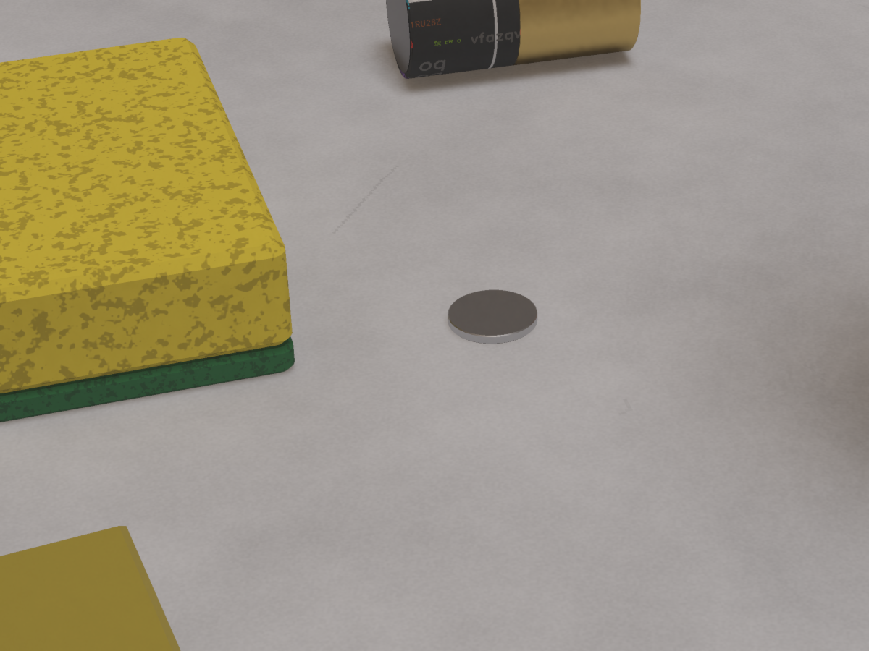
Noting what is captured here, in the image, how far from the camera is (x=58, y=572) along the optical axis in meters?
0.32

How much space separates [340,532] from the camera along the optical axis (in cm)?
36.1

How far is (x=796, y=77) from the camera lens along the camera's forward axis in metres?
0.52

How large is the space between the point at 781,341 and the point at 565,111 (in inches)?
4.61

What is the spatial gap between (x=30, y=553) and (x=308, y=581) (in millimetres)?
52

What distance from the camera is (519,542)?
0.36 m

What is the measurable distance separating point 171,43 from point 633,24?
0.399ft

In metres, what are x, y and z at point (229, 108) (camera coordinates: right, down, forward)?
(-0.053, -0.056, 0.514)

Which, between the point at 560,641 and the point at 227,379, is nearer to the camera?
the point at 560,641

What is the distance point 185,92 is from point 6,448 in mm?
105

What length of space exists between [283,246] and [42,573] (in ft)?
0.33

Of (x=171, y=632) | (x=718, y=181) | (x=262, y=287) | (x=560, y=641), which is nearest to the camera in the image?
(x=171, y=632)

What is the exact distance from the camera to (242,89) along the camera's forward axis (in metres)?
0.52

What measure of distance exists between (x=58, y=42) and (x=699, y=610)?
0.951 ft

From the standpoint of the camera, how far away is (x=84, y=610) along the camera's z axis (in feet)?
1.01

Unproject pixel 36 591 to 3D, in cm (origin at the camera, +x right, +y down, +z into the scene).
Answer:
(-6.2, 4.2, 31.4)

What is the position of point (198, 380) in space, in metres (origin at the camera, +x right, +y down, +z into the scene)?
(-0.047, 0.011, 0.401)

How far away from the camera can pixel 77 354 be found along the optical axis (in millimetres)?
391

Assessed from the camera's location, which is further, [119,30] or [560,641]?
[119,30]

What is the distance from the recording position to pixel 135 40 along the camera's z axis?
553 millimetres

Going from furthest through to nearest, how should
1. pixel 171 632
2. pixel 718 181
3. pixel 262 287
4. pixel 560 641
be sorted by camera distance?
pixel 718 181, pixel 262 287, pixel 560 641, pixel 171 632

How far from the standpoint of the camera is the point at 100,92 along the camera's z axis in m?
0.45

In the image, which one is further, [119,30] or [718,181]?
[119,30]
